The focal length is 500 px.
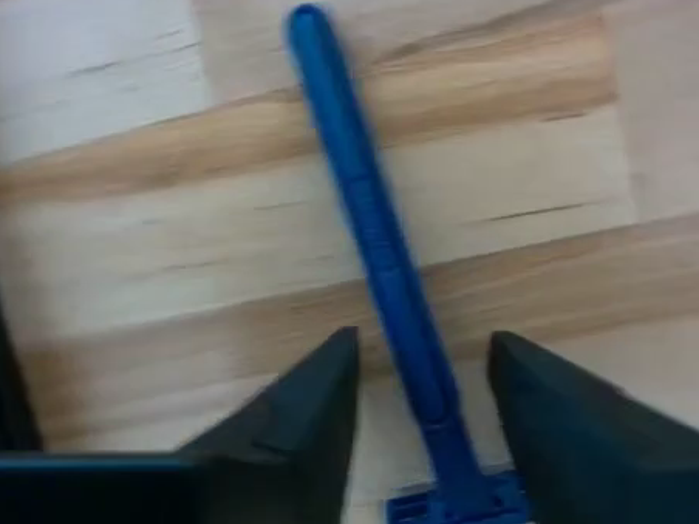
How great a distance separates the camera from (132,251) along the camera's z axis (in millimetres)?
109

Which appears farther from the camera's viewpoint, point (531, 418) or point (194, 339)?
point (194, 339)

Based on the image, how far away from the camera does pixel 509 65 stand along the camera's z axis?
0.09 meters

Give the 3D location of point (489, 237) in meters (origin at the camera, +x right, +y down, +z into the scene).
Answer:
(0.026, -0.005, 0.092)

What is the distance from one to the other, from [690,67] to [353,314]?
2.92 inches

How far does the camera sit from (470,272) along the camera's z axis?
0.308 ft

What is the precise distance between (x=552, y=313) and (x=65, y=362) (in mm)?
106

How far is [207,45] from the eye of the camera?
0.10 m

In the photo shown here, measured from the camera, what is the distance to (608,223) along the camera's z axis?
0.09m

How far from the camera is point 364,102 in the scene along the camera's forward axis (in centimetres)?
9.0

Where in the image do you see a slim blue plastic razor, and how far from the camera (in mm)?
(381, 274), 90 mm

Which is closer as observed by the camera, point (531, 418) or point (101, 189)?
point (531, 418)

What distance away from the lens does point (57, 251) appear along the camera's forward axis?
4.44 inches

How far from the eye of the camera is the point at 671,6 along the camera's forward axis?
0.261ft

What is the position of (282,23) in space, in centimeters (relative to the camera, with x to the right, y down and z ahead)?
(-1.2, -4.4, 9.4)

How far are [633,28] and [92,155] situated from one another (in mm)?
106
